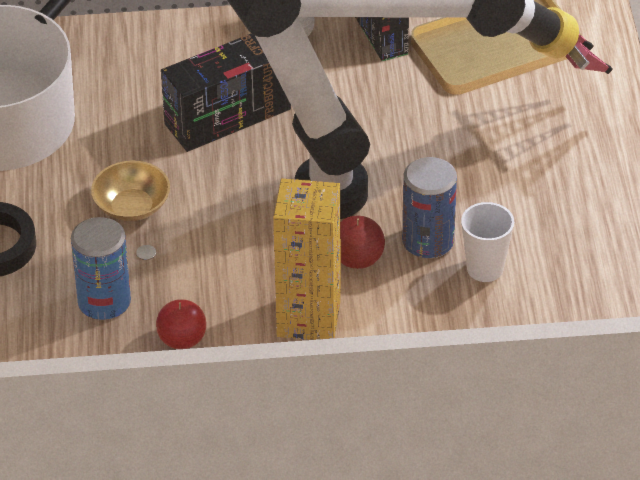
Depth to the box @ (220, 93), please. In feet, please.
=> Approximately 11.3 feet.
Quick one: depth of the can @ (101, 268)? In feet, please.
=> Depth: 10.5 feet.
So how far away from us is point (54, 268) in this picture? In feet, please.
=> It's 11.0 feet away.
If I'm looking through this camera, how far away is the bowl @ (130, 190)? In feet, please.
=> It's 11.3 feet away.
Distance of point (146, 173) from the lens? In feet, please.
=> Maybe 11.3 feet.
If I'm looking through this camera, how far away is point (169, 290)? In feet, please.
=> Approximately 10.9 feet.
